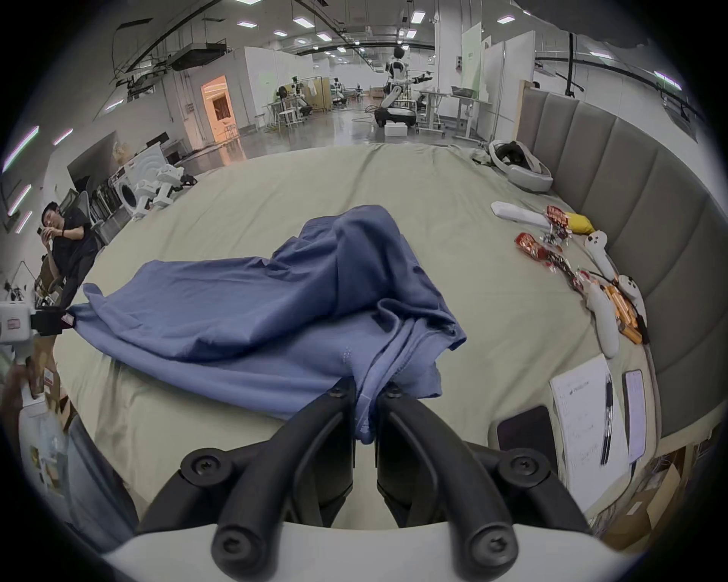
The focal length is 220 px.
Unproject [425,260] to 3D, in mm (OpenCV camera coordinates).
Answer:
(93, -48, 317)

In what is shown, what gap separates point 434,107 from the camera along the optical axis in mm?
2626

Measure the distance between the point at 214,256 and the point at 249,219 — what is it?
0.402 ft

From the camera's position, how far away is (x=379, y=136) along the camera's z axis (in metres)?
2.706

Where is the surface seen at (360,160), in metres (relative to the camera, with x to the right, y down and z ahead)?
(-0.011, -0.417, 0.607)

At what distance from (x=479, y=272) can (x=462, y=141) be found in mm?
3553

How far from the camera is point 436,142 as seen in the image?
98.13 inches

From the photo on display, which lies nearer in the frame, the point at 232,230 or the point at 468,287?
the point at 468,287

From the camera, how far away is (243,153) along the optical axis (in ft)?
10.494

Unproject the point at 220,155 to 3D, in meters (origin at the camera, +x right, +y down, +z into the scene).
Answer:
(-3.282, -3.127, 3.574)

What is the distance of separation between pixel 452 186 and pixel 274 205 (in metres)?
0.436

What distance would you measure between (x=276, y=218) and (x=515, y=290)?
46.1cm

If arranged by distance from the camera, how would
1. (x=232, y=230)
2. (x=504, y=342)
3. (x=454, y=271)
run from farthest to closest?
(x=232, y=230) > (x=454, y=271) > (x=504, y=342)

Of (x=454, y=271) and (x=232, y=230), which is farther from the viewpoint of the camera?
(x=232, y=230)

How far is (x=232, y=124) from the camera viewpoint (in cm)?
447.5

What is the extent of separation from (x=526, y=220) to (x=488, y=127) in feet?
11.577

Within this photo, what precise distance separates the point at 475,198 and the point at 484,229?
0.125m

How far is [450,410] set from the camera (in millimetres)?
188

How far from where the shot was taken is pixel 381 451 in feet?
0.261

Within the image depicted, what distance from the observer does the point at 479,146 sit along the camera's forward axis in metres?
2.454

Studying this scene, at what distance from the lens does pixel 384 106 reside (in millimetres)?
2863

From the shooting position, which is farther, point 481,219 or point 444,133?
point 444,133

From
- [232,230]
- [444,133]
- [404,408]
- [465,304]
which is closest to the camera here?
[404,408]
